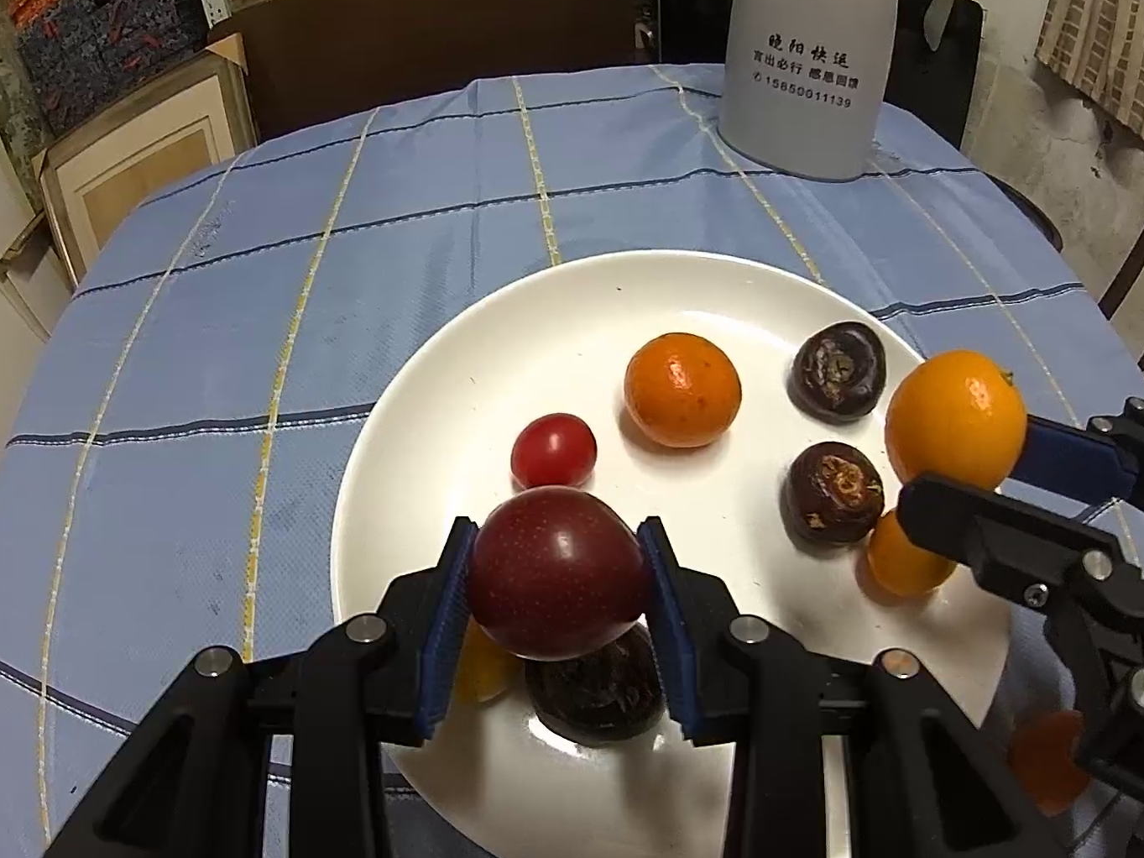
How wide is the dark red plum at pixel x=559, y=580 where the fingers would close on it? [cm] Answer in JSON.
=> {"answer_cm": 3.6}
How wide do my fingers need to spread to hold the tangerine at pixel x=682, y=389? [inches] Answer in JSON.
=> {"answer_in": 1.8}
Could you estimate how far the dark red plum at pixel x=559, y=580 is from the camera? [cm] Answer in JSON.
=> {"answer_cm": 9.0}
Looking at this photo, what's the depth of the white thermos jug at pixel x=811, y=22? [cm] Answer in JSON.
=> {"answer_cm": 25.4}
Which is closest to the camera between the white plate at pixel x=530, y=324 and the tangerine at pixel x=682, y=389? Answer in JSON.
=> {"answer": "tangerine"}
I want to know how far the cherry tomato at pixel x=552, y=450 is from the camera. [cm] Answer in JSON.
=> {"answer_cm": 17.7}
